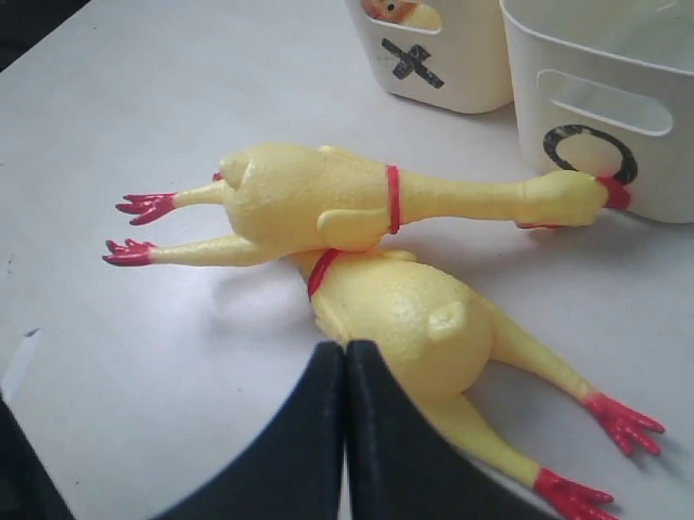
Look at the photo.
In this image, the rubber chicken at pixel 437,333 sits on the gripper's right.
The rubber chicken at pixel 437,333 lies ahead of the gripper tips, along the gripper axis, by 16 centimetres.
